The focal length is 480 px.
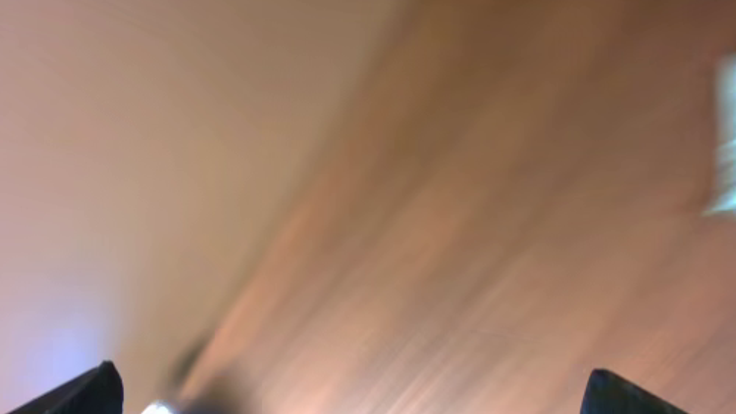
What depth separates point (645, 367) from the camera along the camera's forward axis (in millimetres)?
349

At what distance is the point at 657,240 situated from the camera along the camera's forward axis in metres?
0.36

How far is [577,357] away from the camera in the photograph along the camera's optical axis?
1.226 feet

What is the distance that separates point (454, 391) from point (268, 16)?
14.37 inches

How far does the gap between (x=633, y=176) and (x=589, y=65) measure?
0.339ft

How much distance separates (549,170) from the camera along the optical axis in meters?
0.41

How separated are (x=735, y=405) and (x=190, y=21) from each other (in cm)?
47.5

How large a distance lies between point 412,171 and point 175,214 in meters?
0.24

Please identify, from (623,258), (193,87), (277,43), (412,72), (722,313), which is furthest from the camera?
(412,72)

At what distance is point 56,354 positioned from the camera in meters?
0.46

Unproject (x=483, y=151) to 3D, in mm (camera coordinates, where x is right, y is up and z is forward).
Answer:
(107, 52, 447)

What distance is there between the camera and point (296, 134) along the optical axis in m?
0.51

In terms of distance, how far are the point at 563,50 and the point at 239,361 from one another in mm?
474

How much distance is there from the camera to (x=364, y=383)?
466 mm

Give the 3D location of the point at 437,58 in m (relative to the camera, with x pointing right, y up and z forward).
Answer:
(0.071, 0.152, 0.492)

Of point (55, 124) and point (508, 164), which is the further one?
point (508, 164)

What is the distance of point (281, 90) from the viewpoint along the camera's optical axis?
0.47 m

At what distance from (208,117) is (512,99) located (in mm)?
277

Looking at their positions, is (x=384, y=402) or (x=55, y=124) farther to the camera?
(x=384, y=402)

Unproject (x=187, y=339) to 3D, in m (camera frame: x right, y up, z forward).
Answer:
(-0.222, -0.163, 0.577)

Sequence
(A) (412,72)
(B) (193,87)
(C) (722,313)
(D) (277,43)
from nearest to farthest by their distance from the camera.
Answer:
(C) (722,313) → (B) (193,87) → (D) (277,43) → (A) (412,72)

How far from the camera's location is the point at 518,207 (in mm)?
421

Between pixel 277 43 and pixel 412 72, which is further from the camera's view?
pixel 412 72
